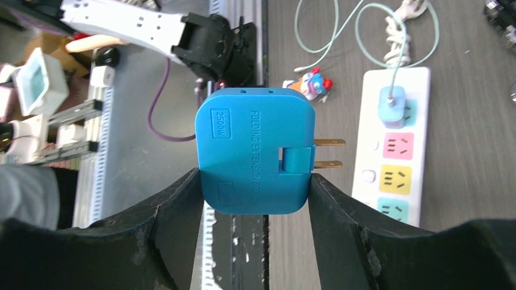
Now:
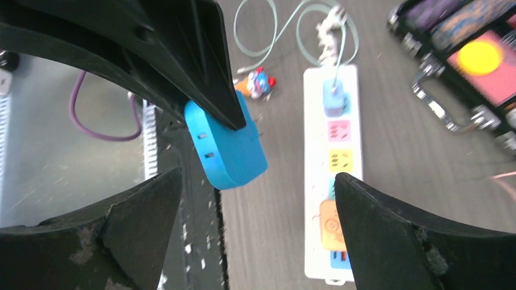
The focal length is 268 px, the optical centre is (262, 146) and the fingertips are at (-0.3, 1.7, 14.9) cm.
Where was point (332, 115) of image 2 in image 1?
[392, 126]
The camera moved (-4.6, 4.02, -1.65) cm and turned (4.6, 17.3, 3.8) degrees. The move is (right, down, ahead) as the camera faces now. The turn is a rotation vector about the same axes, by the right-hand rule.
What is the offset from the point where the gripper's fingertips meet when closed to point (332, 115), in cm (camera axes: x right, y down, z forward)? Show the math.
In image 1: (392, 126)
Lens distortion: small
Without the rotation = (392, 126) rotated by (-4.6, -17.3, -3.8) degrees = (301, 143)
Shift in x = 301 − 332 = -31 px
Pixels from centre = 301 − 262 = 39 px
Depth = (focal length × move right − pixels from centre × move ahead) / shift = (268 × (-4.6) − 39 × (-1.65)) / (-31) = (-1232.8 − (-64.35)) / (-31) = -1168.45 / (-31) = 37.7 cm
Right of the camera = (x − centre x) × depth / focal length = (332 − 262) × 37.7 / 268 = 9.8 cm
Down from the camera = (y − centre y) × depth / focal length = (115 − 146) × 37.7 / 268 = -4.4 cm
From the fingertips = (right, down, depth) − fingertips = (9.8, -4.4, 37.7) − (-0.3, 1.7, 14.9) = (10.1, -6.1, 22.8) cm
If I closed now, would that point be between the fingertips? no
